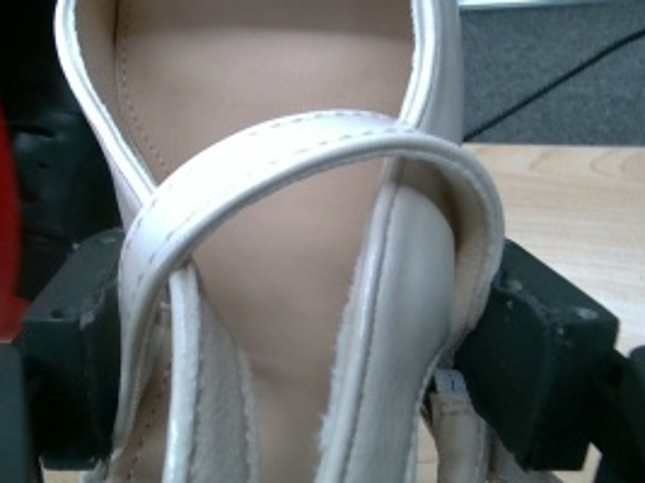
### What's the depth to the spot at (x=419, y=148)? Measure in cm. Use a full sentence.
Relative to the camera, the spot at (x=419, y=148) sits at a depth of 6.7 cm.

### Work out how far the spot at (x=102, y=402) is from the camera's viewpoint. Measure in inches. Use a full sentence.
From the lens, the spot at (x=102, y=402) is about 2.8 in away.

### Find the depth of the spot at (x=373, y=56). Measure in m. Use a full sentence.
In camera coordinates, the spot at (x=373, y=56) has a depth of 0.101 m.

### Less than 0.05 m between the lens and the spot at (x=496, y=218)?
No

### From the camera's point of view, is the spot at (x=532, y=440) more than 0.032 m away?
Yes

